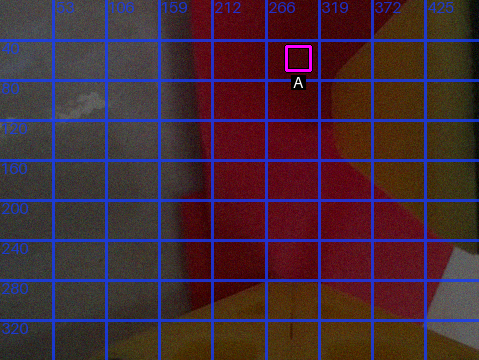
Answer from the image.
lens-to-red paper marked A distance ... 101 mm
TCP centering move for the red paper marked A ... Right 1 mm, up 37 mm
